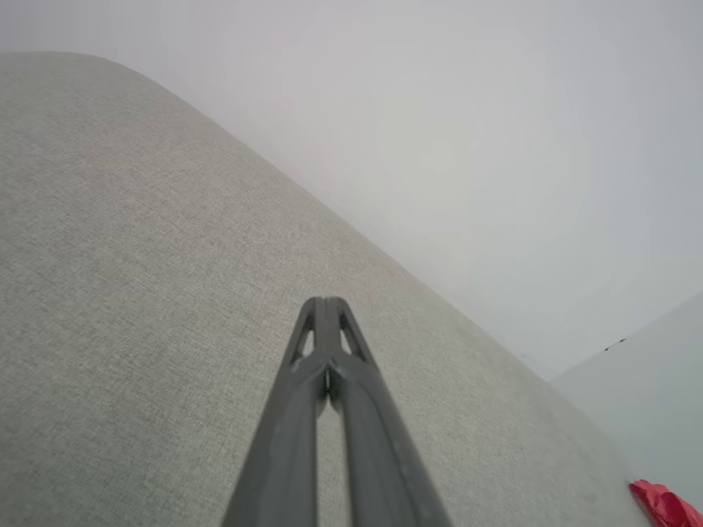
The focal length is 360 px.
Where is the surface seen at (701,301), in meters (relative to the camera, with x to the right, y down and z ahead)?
(0.704, 0.077, 0.746)

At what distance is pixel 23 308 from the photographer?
15.7 cm

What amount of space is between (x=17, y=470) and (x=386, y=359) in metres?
0.236

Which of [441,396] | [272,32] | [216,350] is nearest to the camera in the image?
[216,350]

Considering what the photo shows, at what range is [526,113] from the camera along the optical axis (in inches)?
22.16

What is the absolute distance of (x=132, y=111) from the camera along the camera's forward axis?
1.083ft

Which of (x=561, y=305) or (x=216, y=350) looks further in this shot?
(x=561, y=305)

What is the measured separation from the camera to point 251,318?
24.2 cm

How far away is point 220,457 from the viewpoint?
178mm

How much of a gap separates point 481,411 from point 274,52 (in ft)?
1.809

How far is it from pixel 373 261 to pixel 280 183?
0.465ft

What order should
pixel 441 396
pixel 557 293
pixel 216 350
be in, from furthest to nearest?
pixel 557 293, pixel 441 396, pixel 216 350

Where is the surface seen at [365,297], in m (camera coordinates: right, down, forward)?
(0.013, 0.032, 0.352)

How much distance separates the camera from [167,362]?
18.8cm

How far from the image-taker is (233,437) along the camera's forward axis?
0.187 m

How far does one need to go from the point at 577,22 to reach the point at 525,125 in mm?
147

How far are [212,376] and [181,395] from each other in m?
0.020

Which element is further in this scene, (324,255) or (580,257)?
(580,257)

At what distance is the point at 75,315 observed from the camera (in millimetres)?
171

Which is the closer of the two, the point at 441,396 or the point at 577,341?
the point at 441,396

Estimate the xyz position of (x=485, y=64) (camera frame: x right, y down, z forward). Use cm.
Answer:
(19.6, -29.5, 52.8)

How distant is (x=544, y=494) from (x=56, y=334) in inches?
15.36

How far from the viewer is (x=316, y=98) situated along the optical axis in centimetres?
56.2
